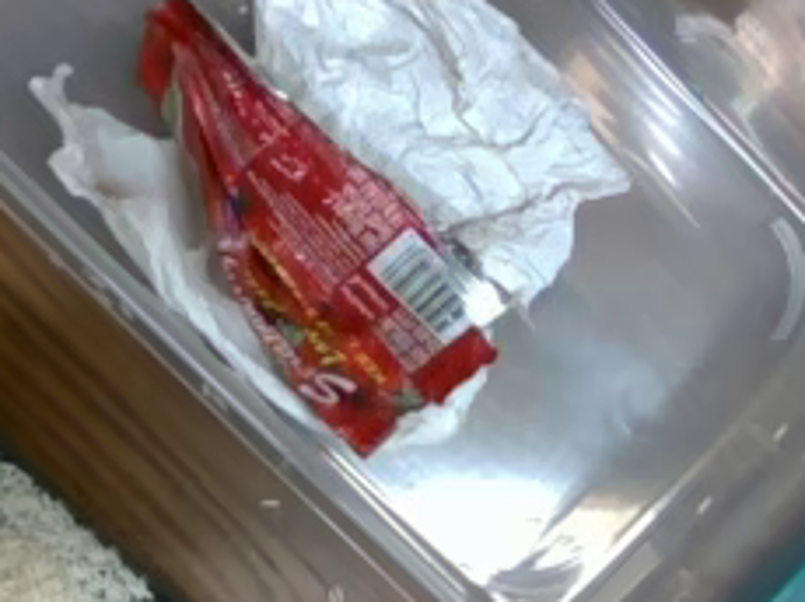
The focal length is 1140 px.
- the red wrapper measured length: 0.13 m.
